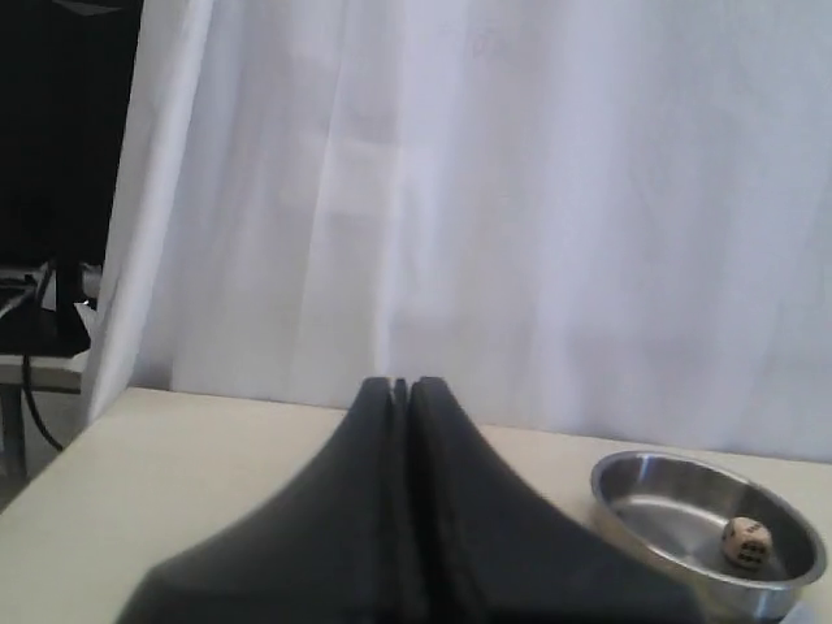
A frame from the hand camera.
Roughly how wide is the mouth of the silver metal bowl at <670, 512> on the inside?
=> 6.7 inches
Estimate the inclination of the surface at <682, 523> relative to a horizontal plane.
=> 1 deg
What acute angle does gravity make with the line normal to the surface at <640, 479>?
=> 69 deg
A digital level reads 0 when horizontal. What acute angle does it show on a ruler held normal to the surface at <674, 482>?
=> 22 deg
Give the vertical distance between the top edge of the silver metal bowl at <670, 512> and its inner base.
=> 1.6 inches
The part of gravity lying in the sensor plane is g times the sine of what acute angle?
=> 73 deg
